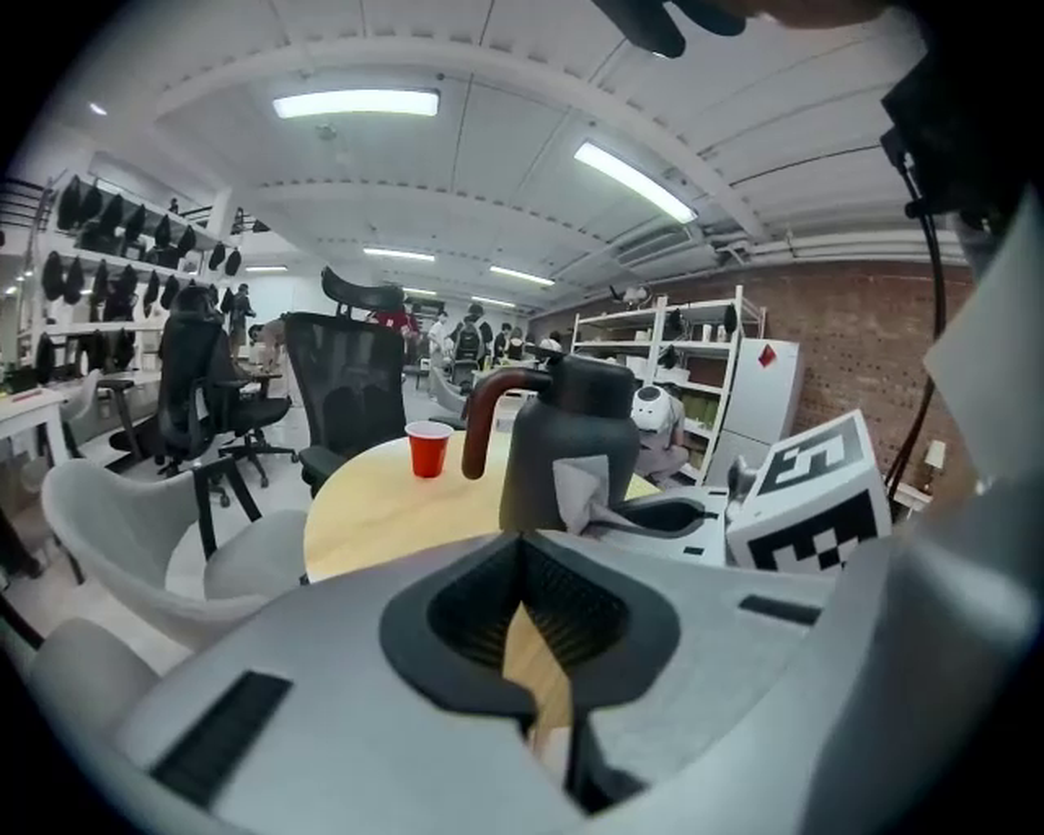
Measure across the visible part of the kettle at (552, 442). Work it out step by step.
Real size ≈ 15.8 cm
Edge pixels: (466, 446), (639, 439)
Size in the image = √((639 − 466)² + (446 − 439)²) = 173 px
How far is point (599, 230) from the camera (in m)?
2.919
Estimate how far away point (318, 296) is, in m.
4.243
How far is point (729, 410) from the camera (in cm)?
186.7
